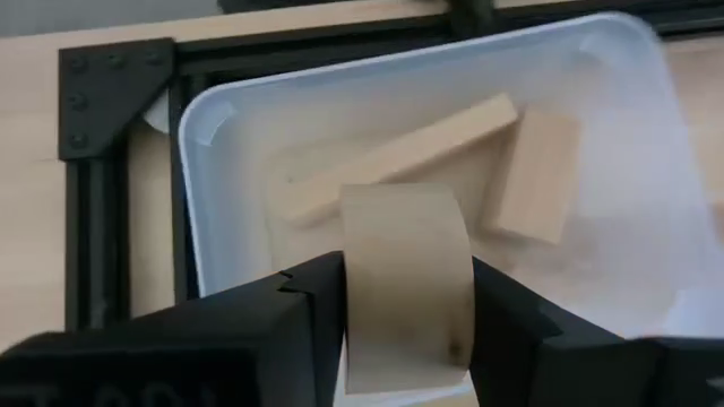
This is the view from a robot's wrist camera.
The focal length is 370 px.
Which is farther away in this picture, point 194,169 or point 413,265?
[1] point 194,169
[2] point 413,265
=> [1]
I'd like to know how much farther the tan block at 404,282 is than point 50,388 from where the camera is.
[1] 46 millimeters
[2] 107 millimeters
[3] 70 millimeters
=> [1]
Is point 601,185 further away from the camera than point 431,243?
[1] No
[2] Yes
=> [2]
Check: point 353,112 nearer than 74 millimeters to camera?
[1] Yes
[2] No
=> [2]
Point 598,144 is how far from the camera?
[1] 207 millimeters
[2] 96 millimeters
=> [1]
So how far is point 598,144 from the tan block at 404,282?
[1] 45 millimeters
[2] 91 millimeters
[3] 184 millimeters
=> [3]
